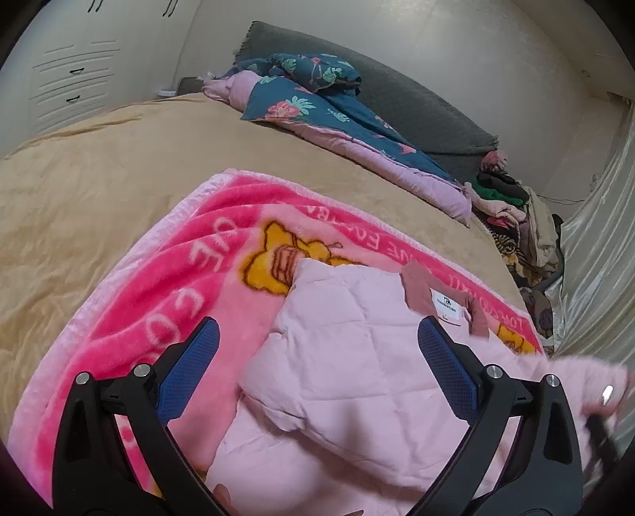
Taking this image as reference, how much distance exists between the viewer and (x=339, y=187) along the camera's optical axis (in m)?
0.736

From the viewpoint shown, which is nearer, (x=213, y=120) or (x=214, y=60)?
(x=213, y=120)

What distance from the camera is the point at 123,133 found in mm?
493

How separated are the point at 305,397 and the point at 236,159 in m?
0.614

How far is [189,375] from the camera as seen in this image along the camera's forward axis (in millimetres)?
77

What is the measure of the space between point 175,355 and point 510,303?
0.972 m

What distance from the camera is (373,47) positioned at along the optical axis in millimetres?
1391

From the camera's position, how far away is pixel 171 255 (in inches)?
10.65

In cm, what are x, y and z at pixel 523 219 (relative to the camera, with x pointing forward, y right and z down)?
(125.7, 145.5, -23.5)

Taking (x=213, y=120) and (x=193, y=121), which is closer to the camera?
(x=193, y=121)

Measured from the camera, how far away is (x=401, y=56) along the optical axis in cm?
139.8

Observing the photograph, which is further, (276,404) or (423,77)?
(423,77)

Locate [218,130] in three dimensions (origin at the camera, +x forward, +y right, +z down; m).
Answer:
(0.737, -0.350, -0.430)

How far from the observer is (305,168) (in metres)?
0.745

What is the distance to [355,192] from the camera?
29.72 inches

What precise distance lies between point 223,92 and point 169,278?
1241 mm

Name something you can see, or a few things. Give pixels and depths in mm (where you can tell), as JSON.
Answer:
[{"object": "pink cartoon blanket", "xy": [179, 270], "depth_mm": 265}, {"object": "tan bedsheet", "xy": [99, 179]}]

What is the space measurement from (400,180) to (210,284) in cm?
96.5
